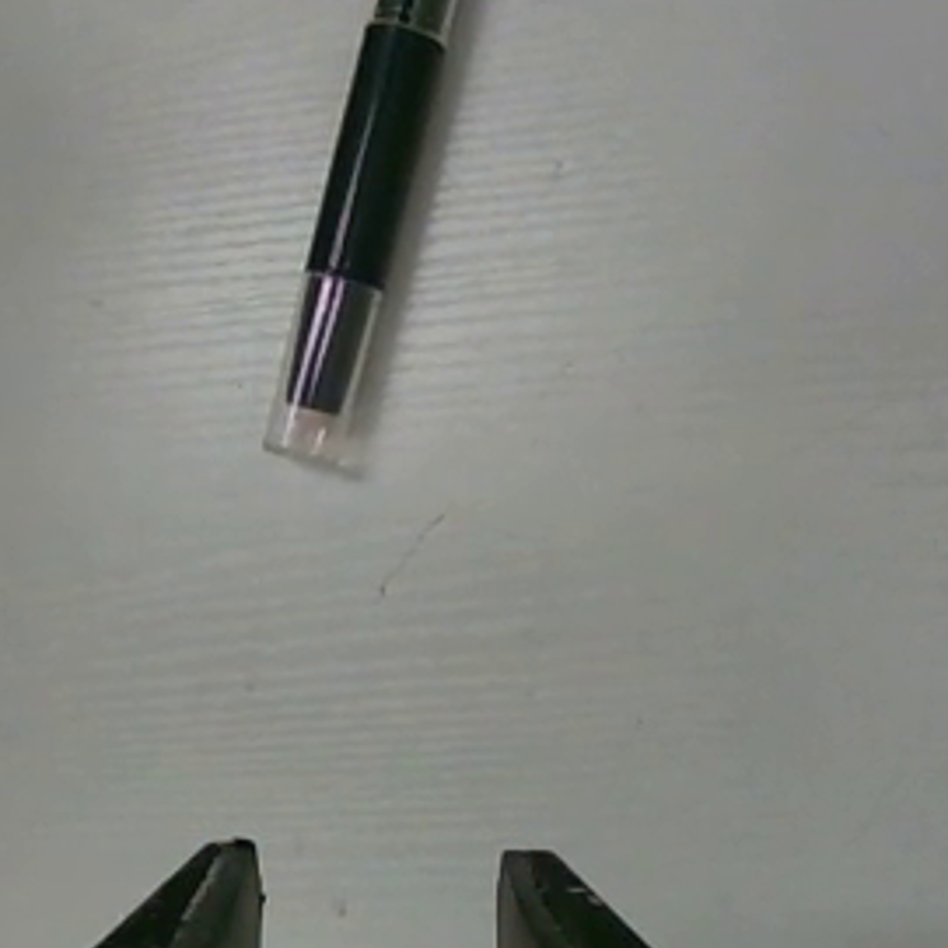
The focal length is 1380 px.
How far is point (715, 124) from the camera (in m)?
0.26
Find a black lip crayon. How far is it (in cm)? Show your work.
Position in the image: (404, 43)
Opposite edges: (337, 142), (419, 160)
Apparent span = √((419 - 337)² + (160 - 142)²) = 84 px
True span ≈ 1.6 cm
Distance from the camera = focal length × true span / apparent span = 1380 × 1.6 / 84 = 26.3 cm
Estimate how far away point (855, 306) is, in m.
0.26
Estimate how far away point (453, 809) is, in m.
0.29
